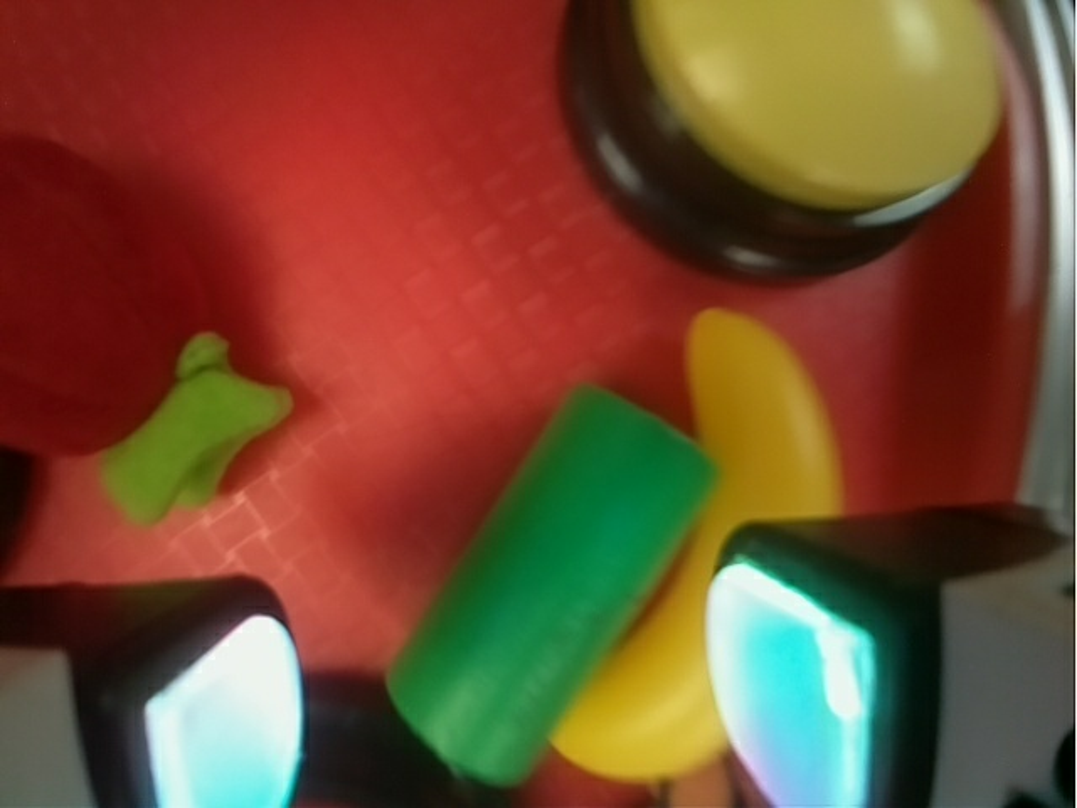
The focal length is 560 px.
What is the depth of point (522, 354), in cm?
11.2
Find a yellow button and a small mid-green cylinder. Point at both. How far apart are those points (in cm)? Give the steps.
Yellow button: pixel (817, 93), depth: about 8.2 cm
Small mid-green cylinder: pixel (552, 581), depth: about 8.6 cm
Gap across the image: about 8.6 cm
Depth gap = 8.6 - 8.2 = 0.4 cm
Total distance = sqrt(gap across the image^2 + depth gap^2) = sqrt(8.6^2 + 0.4^2) = 8.6 cm
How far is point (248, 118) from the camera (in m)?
0.11
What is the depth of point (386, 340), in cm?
11.0
